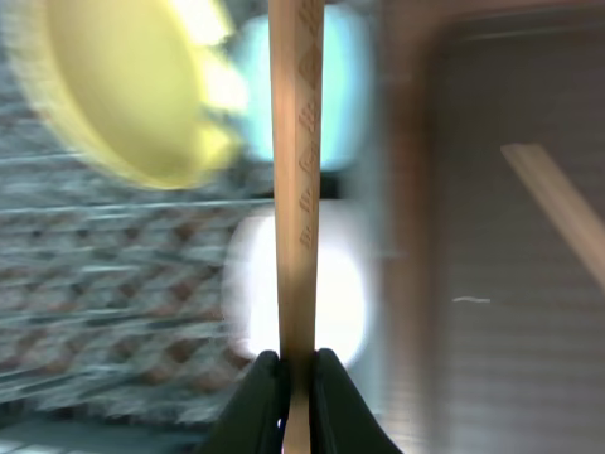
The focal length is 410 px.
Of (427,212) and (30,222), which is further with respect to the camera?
(30,222)

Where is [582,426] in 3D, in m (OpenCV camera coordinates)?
(0.200, 0.143, 0.294)

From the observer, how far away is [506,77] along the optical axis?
0.345m

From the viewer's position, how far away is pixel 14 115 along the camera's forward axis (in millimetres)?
424

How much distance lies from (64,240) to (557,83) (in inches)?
18.10

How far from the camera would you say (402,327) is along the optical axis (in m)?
0.330

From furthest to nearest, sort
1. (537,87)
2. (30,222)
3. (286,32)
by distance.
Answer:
(30,222) → (537,87) → (286,32)

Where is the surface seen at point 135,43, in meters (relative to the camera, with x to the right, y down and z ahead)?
(-0.119, -0.131, 0.287)

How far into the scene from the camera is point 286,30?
6.2 centimetres

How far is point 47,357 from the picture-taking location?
375mm

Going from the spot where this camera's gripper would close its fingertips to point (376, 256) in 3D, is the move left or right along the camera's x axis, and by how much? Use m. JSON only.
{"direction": "right", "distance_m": 0.064}

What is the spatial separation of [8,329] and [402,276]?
37.7 cm

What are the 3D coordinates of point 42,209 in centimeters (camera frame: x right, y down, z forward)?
(-26.0, -1.7, 39.9)

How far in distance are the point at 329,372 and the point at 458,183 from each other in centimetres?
29.6

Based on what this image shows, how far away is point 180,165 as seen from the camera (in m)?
0.311

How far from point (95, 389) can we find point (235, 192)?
0.708 feet

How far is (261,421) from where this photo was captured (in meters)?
0.061

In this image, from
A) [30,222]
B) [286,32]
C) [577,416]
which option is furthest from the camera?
[30,222]

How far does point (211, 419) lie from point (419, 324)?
0.617 ft

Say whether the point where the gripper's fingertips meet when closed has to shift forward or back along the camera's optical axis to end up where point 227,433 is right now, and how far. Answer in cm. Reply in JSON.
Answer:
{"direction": "back", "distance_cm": 3.7}

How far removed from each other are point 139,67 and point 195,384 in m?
0.256

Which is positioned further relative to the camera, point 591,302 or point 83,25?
point 591,302

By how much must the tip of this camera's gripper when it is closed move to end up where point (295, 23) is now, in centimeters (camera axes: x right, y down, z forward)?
(0.2, -6.5, -3.3)

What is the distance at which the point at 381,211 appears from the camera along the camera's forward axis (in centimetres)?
34.8

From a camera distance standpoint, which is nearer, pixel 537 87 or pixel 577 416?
pixel 577 416

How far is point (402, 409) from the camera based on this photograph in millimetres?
321

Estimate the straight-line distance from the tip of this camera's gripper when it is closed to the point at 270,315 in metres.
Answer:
0.150
